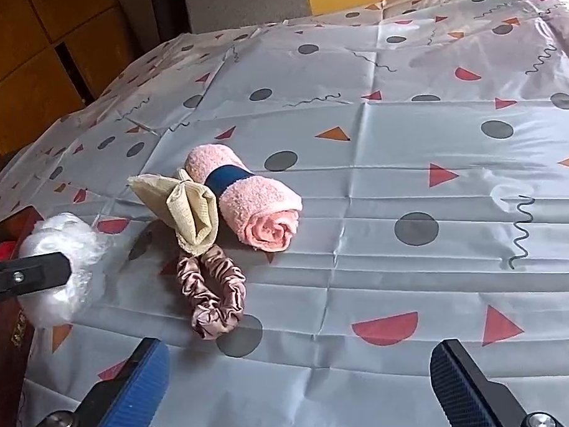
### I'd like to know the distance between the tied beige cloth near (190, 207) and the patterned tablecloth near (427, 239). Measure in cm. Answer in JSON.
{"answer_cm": 16.2}

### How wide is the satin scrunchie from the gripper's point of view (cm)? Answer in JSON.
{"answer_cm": 4.0}

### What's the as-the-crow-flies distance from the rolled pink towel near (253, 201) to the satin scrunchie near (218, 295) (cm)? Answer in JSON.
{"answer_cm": 6.6}

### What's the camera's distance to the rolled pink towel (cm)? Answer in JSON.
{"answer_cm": 25.4}

